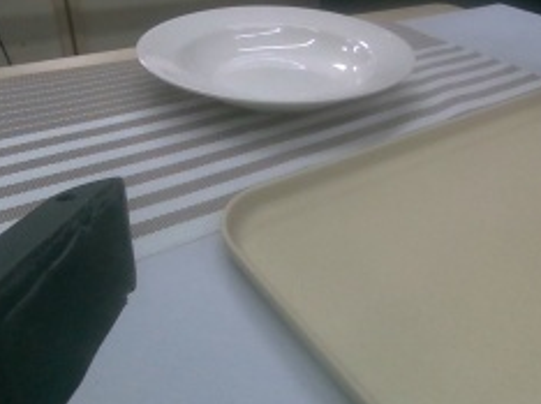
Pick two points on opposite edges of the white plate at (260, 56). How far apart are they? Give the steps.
True size ~ 20.3 cm
Edge pixels: (139, 58), (412, 58)
Size in the image = 412 - 139 = 273 px
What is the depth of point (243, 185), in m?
0.287
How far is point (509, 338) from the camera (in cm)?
20.4
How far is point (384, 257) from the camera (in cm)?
24.1
